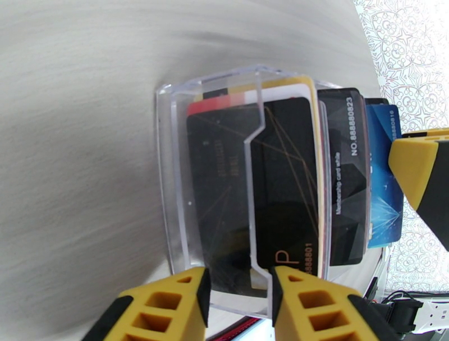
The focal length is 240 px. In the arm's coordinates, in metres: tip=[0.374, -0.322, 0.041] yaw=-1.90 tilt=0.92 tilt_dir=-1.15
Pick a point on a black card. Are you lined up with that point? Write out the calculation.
Black card: pixel (345, 104)
Spot straight below the gripper: (236, 283)
Gap right in the picture: about 0.026 m
Gap up in the picture: about 0.075 m
Picture right, in the arm's axes = (cos(yaw), sin(yaw)) = (cos(-1.90), sin(-1.90)) = (-0.323, -0.946)
Picture up, in the arm's axes = (-sin(yaw), cos(yaw)) = (0.946, -0.323)
Move = gap right * picture right + gap up * picture up = 0.026 * (-0.323, -0.946) + 0.075 * (0.946, -0.323) = (0.063, -0.049) m
New position = tip + move = (0.374, -0.322) + (0.063, -0.049) = (0.437, -0.371) m
Distance to move = sqrt(0.063^2 + (-0.049)^2) = 0.080 m
Lined up (within 0.02 m)? 0.080 >= 0.02, so no
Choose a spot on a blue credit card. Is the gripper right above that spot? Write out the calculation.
Blue credit card: pixel (382, 118)
Spot straight below the gripper: (236, 283)
Gap right in the picture: about 0.065 m
Gap up in the picture: about 0.077 m
Picture right, in the arm's axes = (cos(yaw), sin(yaw)) = (cos(-1.90), sin(-1.90)) = (-0.323, -0.946)
Picture up, in the arm's axes = (-sin(yaw), cos(yaw)) = (0.946, -0.323)
Move = gap right * picture right + gap up * picture up = 0.065 * (-0.323, -0.946) + 0.077 * (0.946, -0.323) = (0.052, -0.086) m
New position = tip + move = (0.374, -0.322) + (0.052, -0.086) = (0.426, -0.408) m
Distance to move = sqrt(0.052^2 + (-0.086)^2) = 0.100 m
Lined up (within 0.02 m)? 0.100 >= 0.02, so no
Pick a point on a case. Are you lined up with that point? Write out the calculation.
Case: pixel (217, 121)
Spot straight below the gripper: (236, 283)
Gap right in the picture: about -0.012 m
Gap up in the picture: about 0.064 m
Picture right, in the arm's axes = (cos(yaw), sin(yaw)) = (cos(-1.90), sin(-1.90)) = (-0.323, -0.946)
Picture up, in the arm's axes = (-sin(yaw), cos(yaw)) = (0.946, -0.323)
Move = gap right * picture right + gap up * picture up = -0.012 * (-0.323, -0.946) + 0.064 * (0.946, -0.323) = (0.064, -0.009) m
New position = tip + move = (0.374, -0.322) + (0.064, -0.009) = (0.438, -0.331) m
Distance to move = sqrt(0.064^2 + (-0.009)^2) = 0.065 m
Lined up (within 0.02 m)? 0.065 >= 0.02, so no
